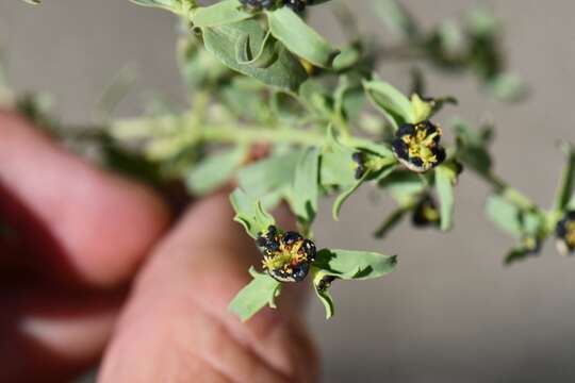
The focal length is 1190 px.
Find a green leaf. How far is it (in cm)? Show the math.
Position in the image: (257, 35)
Edges: (202, 28), (302, 81)
Apparent size = sqrt((302 - 202)^2 + (81 - 28)^2) = 113 px
True size: about 1.1 cm
Distance = focal length * true size / apparent size = 1190 * 1.1 / 113 = 11.6 cm
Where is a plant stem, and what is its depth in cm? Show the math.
Position in the image: (261, 135)
Edges: (202, 132), (325, 138)
Apparent size = sqrt((325 - 202)^2 + (138 - 132)^2) = 123 px
True size: about 1.7 cm
Distance = focal length * true size / apparent size = 1190 * 1.7 / 123 = 16.4 cm
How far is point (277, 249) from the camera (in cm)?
10.8
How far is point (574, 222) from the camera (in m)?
0.14
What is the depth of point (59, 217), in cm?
20.3
